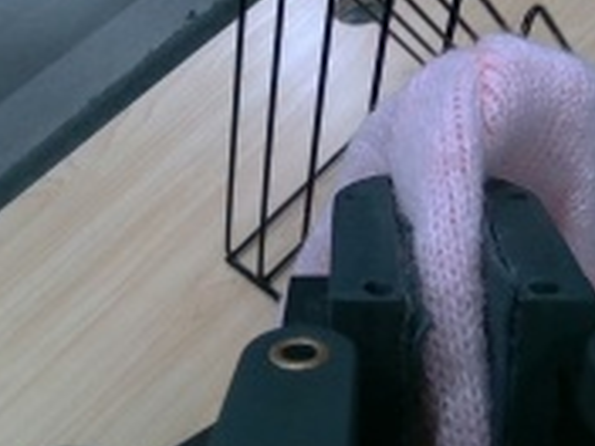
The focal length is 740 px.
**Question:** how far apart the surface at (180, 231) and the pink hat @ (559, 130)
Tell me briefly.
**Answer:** Close to 38.1 centimeters.

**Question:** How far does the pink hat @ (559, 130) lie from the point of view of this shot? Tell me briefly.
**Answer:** It's 10.6 centimeters away.

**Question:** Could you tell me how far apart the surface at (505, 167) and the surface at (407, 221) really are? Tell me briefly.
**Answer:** About 2.0 centimeters, straight-line.

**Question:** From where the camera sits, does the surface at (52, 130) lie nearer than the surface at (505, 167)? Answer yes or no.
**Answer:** No.

